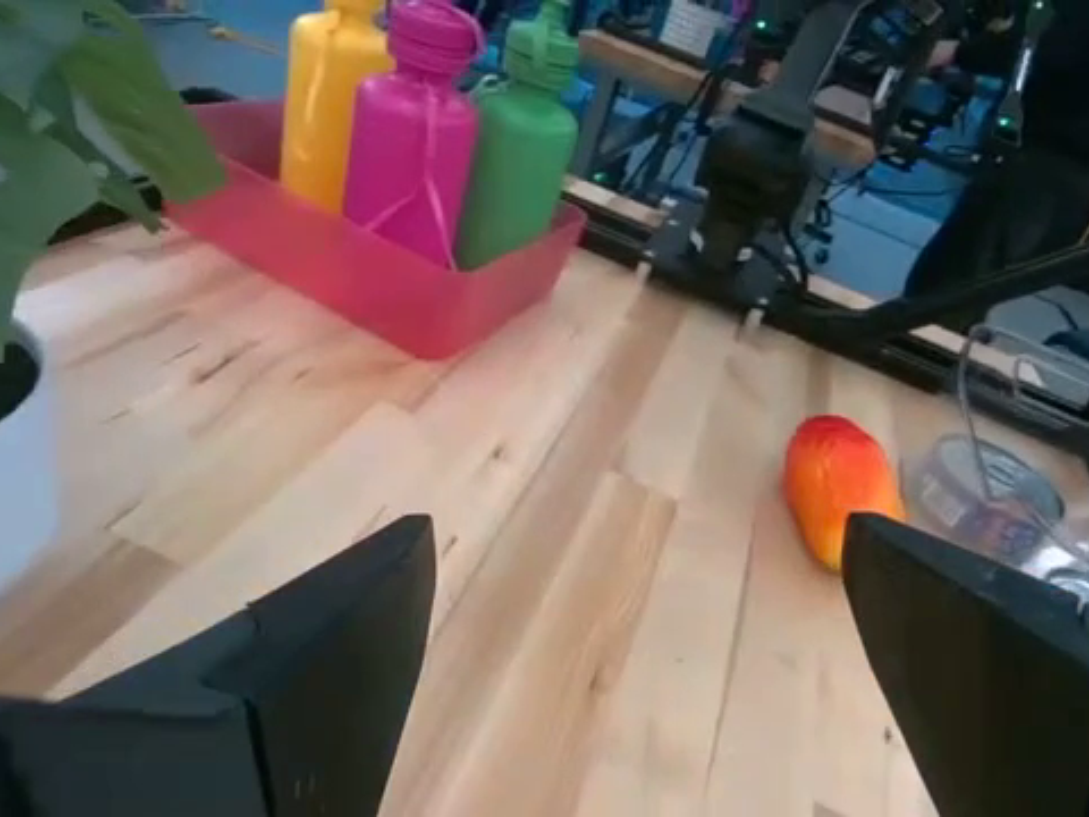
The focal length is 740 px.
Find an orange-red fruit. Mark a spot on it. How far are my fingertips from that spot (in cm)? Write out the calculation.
Where the fingertips would meet: at (651, 544), depth ≈ 11.0 cm
Orange-red fruit: at (838, 468), depth ≈ 40.9 cm
Forward = object depth - fingertip depth = 40.9 - 11.0 = 29.9 cm
Right of the fingertips ≈ 13.2 cm
Down from the fingertips ≈ 1.0 cm
Distance = √(forward² + right² + down²) = √(29.9² + 13.2² + 1.0²) = 32.7 cm
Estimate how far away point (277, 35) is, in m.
4.064
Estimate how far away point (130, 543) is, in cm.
29.2
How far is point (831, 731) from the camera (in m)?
0.319
